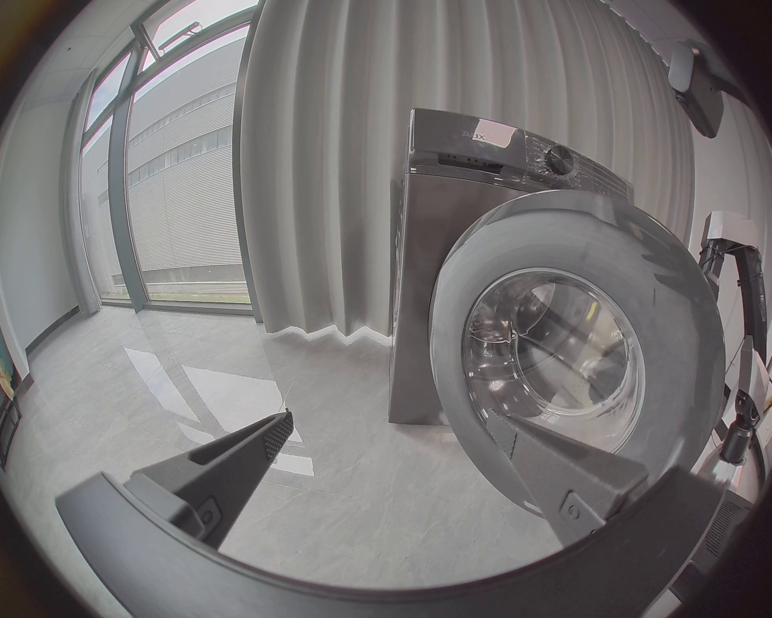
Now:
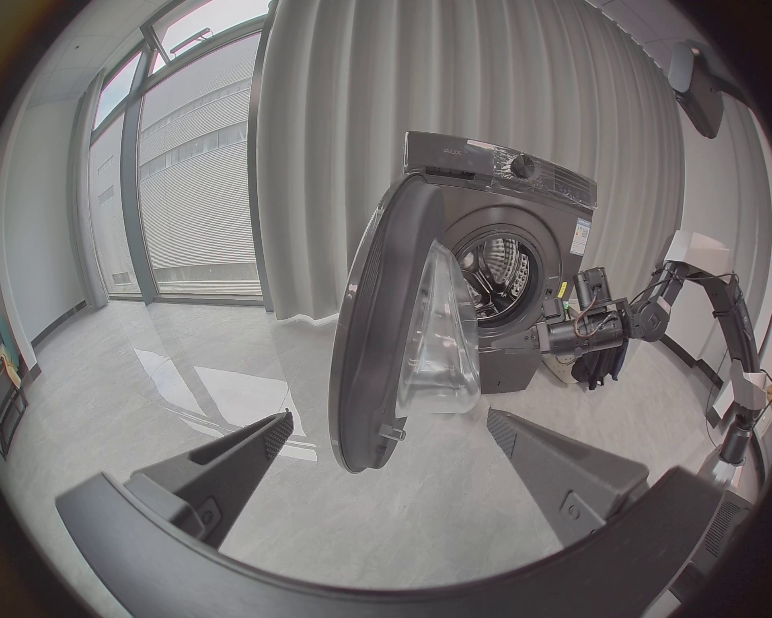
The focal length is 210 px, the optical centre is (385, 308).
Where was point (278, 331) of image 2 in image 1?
[268, 346]
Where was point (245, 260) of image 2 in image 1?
[233, 266]
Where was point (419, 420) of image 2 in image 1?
[424, 456]
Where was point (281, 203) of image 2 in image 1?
[268, 204]
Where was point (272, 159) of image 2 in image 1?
[258, 155]
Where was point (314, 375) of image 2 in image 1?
[305, 400]
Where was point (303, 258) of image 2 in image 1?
[293, 266]
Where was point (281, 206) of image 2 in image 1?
[268, 207]
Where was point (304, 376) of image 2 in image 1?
[294, 401]
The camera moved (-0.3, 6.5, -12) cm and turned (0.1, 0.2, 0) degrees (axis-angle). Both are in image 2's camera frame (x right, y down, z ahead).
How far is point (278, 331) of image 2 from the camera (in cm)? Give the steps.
Same point in image 1: (268, 346)
Lens distortion: too large to triangulate
Estimated depth: about 111.6 cm
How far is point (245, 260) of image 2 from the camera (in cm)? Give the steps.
Same point in image 1: (233, 266)
Lens distortion: too large to triangulate
Estimated depth: about 122.4 cm
